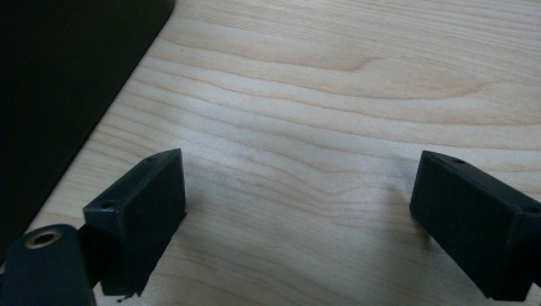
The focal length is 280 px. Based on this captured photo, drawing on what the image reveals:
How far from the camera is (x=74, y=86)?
0.101 meters

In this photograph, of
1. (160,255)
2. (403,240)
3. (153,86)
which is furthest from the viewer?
(153,86)

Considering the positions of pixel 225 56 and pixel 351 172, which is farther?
pixel 225 56

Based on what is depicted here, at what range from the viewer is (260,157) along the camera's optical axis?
0.110 m

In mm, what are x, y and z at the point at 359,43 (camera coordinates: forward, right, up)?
(138, 44, 54)

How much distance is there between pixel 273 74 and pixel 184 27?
0.189 ft

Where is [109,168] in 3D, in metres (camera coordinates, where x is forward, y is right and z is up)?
(0.108, -0.063, -0.006)

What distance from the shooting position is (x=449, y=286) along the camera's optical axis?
0.288 feet

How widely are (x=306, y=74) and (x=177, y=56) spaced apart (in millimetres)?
63

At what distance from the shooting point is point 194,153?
0.111 metres

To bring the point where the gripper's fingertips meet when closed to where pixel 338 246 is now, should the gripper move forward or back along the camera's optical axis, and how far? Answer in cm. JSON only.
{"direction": "back", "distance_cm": 1.9}

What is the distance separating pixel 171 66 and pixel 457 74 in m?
0.134

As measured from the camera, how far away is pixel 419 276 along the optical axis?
0.089 m

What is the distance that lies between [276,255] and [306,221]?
0.016m

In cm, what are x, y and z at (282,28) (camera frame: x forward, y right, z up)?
(14.4, 0.7, 6.5)

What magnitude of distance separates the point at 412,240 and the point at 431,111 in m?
0.057

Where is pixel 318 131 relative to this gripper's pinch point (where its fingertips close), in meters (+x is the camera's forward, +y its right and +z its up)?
(0.002, 0.011, 0.015)

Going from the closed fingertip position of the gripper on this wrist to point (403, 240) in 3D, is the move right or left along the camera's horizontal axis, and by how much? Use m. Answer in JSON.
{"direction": "right", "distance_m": 0.037}

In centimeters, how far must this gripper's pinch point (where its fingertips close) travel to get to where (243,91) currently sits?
4.2

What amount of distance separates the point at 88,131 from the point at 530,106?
0.186m

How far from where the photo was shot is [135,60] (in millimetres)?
130

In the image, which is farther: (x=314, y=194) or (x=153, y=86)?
(x=153, y=86)

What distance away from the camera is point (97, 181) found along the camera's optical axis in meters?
0.105

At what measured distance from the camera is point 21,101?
0.274 feet

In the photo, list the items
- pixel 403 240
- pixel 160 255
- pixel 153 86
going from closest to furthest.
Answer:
pixel 160 255 < pixel 403 240 < pixel 153 86

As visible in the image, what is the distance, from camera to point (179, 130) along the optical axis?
4.55 inches

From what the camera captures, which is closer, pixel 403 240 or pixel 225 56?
pixel 403 240
